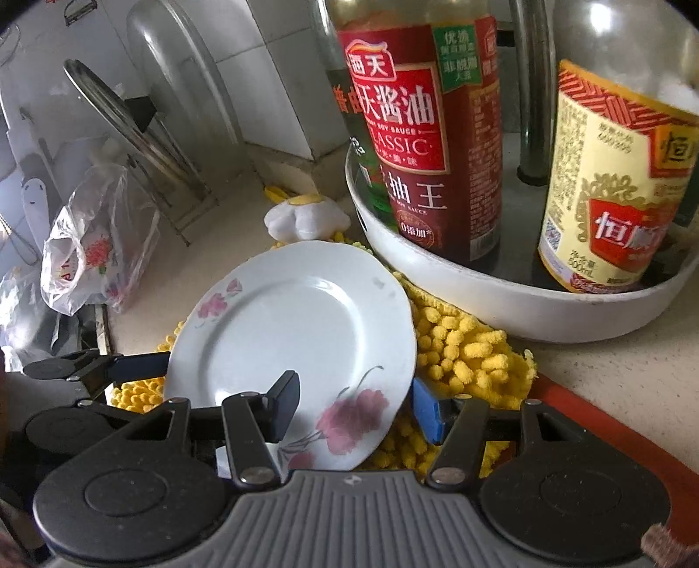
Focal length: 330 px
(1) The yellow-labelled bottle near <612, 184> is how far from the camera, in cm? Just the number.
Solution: 7.8
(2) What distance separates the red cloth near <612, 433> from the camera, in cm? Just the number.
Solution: 12.2
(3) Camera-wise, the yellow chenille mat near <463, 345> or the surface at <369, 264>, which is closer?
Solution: yellow chenille mat near <463, 345>
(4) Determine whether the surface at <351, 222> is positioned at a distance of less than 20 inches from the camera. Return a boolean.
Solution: True
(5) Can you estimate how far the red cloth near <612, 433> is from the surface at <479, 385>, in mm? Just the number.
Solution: 86
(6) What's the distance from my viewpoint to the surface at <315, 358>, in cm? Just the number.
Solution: 18.3
